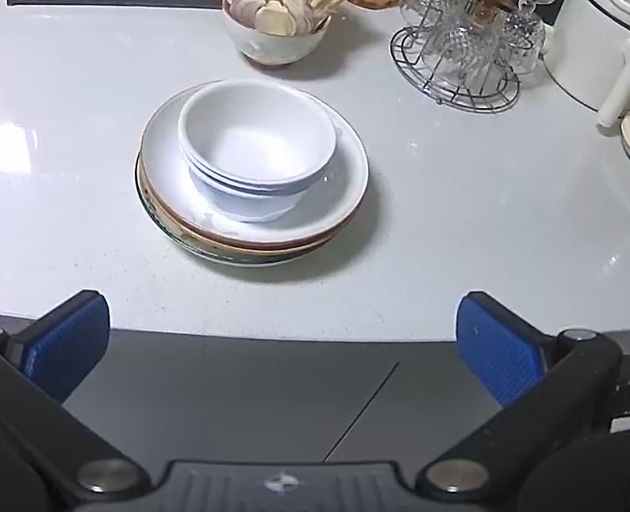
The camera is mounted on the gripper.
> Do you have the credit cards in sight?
Nope.
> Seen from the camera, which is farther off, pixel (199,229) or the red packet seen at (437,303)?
Can't see any red packet.
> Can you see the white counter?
Yep.
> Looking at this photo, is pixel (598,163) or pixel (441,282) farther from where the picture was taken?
pixel (598,163)
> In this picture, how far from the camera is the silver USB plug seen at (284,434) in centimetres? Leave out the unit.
No silver USB plug visible.
